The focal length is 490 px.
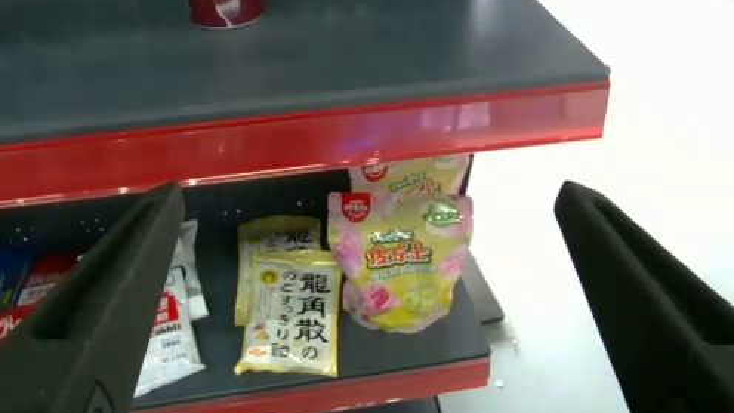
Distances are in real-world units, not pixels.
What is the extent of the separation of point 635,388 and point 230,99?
278mm

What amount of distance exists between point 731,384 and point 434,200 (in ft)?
1.693

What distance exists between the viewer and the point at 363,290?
64.0 cm

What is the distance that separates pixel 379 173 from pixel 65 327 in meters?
0.547

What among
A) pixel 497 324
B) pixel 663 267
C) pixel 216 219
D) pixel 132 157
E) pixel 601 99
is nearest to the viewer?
pixel 663 267

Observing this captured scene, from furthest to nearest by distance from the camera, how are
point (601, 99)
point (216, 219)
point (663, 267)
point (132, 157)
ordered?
point (216, 219), point (601, 99), point (132, 157), point (663, 267)

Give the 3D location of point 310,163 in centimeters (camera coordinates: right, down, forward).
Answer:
(-3.8, -2.8, 32.2)

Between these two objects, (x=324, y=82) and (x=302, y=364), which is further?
(x=302, y=364)

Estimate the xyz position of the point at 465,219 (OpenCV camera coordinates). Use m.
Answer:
(0.115, 0.016, 0.584)

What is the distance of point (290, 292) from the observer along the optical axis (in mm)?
688

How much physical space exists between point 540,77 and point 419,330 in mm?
437

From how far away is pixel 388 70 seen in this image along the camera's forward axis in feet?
1.128

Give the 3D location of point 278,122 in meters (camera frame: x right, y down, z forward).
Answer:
(-0.055, -0.053, 0.307)

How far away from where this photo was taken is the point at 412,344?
676mm

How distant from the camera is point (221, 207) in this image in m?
0.771

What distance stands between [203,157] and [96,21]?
21.2cm

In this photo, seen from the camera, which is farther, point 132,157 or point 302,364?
point 302,364

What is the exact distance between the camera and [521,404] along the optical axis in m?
1.115

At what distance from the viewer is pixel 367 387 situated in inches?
25.40

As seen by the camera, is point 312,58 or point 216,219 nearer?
point 312,58

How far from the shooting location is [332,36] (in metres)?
0.382

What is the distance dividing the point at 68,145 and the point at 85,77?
79 mm

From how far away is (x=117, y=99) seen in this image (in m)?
0.314
